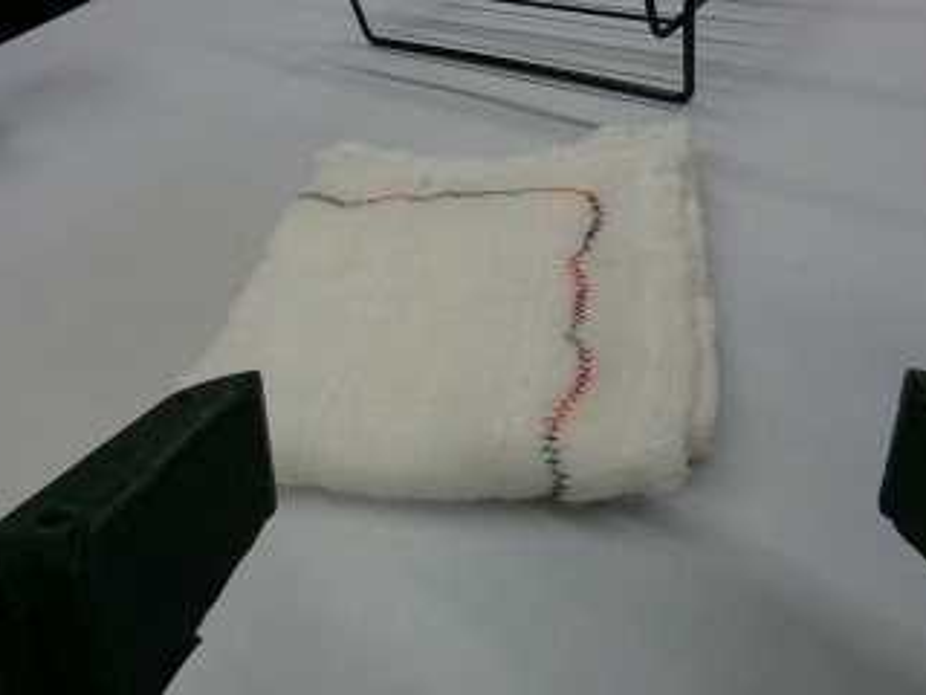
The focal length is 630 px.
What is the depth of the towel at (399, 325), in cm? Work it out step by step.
True span ≈ 14.9 cm
Edge pixels: (218, 337), (709, 306)
Span in the image = sqrt((709 - 218)^2 + (337 - 306)^2) = 492 px
Depth = focal length * true span / span in the image = 630 * 14.9 / 492 = 19.1 cm
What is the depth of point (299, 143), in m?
0.291
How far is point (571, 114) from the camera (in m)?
0.258
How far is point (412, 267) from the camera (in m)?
0.204
